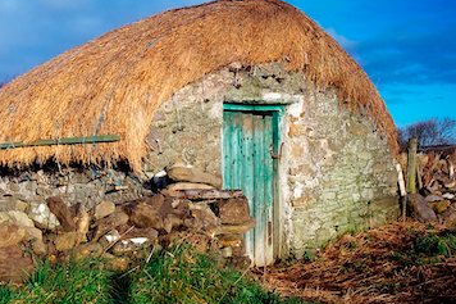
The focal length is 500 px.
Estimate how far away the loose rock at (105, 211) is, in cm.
516.8
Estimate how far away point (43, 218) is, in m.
5.027
